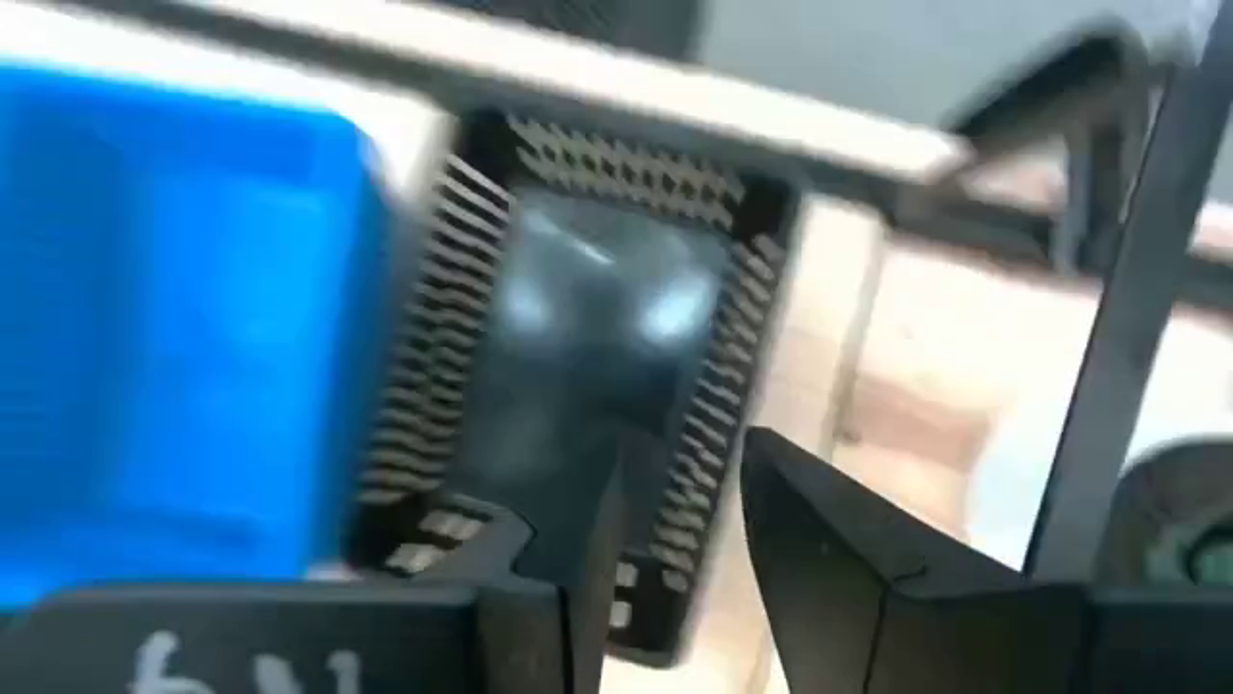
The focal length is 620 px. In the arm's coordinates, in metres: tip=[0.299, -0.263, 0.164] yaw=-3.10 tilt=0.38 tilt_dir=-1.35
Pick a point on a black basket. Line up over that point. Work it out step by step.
Black basket: pixel (600, 367)
Spot straight below the gripper: (673, 403)
Error right in the picture ≈ -0.027 m
Error up in the picture ≈ 0.013 m
Picture right, in the arm's axes = (cos(yaw), sin(yaw)) = (cos(-3.10), sin(-3.10)) = (-0.999, -0.042)
Picture up, in the arm's axes = (-sin(yaw), cos(yaw)) = (0.042, -0.999)
Move = error right × picture right + error up × picture up = -0.027 × (-0.999, -0.042) + 0.013 × (0.042, -0.999) = (0.028, -0.012) m
New position = tip + move = (0.299, -0.263) + (0.028, -0.012) = (0.327, -0.275) m
Length of the move = √(0.028² + (-0.012)²) = 0.030 m
Already lined up (within 0.02 m)? 0.030 ≥ 0.02, so no
